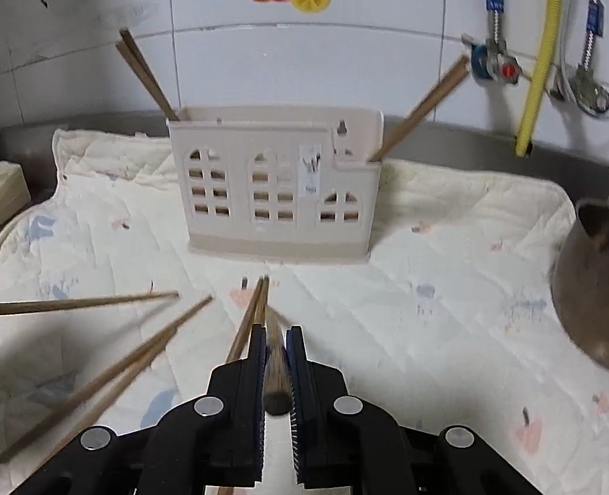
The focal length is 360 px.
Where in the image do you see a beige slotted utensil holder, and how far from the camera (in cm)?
[275, 193], 32.6 cm

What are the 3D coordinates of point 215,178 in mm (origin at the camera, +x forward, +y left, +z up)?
(323, 81, 63)

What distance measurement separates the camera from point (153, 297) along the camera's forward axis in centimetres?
31.9

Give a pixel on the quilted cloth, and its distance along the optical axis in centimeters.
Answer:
[438,317], 31.0 centimeters

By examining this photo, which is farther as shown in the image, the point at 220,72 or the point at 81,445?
the point at 220,72

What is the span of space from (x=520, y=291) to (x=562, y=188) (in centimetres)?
19.2

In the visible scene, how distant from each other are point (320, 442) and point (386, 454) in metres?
0.016

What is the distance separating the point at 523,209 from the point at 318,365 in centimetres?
42.4

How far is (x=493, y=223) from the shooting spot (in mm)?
415

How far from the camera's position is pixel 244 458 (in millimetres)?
66

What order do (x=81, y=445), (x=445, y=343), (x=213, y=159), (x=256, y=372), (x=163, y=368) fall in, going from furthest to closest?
(x=213, y=159) > (x=445, y=343) > (x=163, y=368) > (x=256, y=372) > (x=81, y=445)

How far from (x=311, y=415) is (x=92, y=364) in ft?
0.819

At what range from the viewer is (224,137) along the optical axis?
0.969 ft

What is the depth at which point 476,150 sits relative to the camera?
15.97 inches

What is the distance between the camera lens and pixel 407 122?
0.891 feet

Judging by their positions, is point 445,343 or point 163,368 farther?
point 445,343

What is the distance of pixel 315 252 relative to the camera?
36.4 cm

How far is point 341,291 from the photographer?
1.107ft

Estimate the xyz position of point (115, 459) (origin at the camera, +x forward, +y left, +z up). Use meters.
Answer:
(0.060, 0.039, -0.046)
